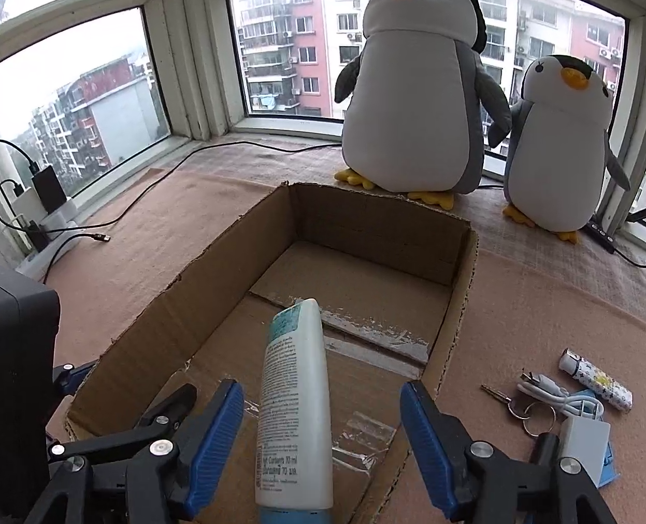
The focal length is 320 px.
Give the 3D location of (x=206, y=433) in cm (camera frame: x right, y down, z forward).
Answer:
(-3.3, 4.8, 7.6)

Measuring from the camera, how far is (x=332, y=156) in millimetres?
465

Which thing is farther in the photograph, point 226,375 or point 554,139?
point 554,139

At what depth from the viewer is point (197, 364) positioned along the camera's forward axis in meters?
0.212

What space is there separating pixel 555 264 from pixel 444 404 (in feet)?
0.697

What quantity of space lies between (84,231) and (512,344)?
1.771 feet

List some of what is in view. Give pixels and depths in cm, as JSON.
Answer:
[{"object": "cardboard box", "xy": [467, 275], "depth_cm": 18.7}, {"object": "lotion bottle", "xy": [295, 425], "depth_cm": 13.1}]

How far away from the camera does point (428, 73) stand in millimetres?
277

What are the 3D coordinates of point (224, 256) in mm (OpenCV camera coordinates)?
(-73, -5, 229)

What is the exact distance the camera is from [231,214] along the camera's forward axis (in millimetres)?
359

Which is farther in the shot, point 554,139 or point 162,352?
point 554,139

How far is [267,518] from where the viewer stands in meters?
0.107

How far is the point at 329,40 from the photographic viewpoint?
0.434 meters

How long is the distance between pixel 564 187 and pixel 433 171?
0.152 metres

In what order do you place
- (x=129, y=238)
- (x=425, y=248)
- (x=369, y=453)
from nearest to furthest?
(x=369, y=453) → (x=425, y=248) → (x=129, y=238)

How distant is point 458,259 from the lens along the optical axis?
0.766 feet

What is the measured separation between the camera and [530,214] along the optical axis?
1.028 ft

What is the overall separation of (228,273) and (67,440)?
0.199m
